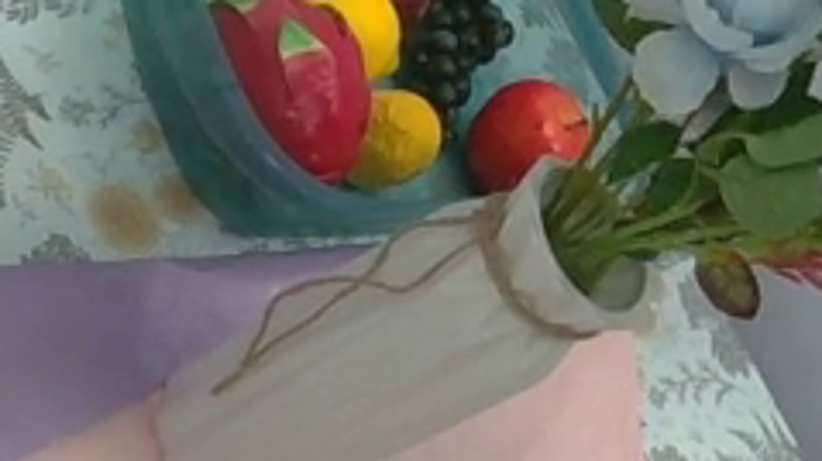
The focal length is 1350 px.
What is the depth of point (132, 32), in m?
0.728
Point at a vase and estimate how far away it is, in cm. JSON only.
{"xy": [459, 314], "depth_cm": 51.2}
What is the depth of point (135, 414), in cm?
64.3
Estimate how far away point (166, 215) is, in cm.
70.8
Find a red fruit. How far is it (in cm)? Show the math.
Position in the image: (534, 118)
Edge pixels: (467, 157), (579, 104)
Size in pixels = sqrt((579 - 467)**2 + (157 - 104)**2) = 124 px
Real size ~ 7.8 cm
Distance = focal length * real size / size in pixels = 1350 * 7.8 / 124 = 84.9 cm
